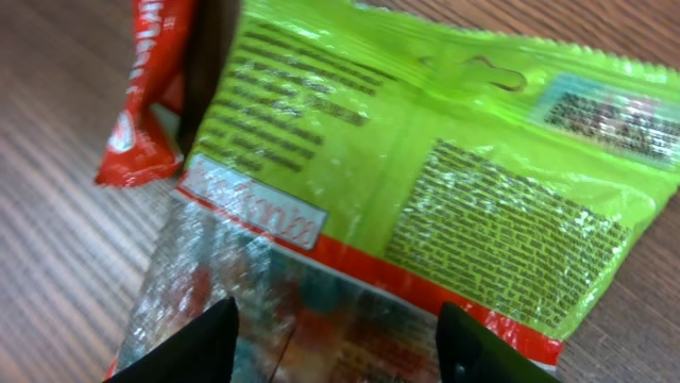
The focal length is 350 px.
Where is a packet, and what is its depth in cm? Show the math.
Pixel: (428, 155)
Endpoints: (186, 167), (627, 253)
Apparent size = √((627 - 186)² + (253 - 167)²) = 449 px
True size ≈ 13.6 cm
Distance = focal length · true size / apparent size = 350 · 13.6 / 449 = 10.6 cm
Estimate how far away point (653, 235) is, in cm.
10.7
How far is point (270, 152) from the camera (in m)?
0.105
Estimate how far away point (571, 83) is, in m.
0.091
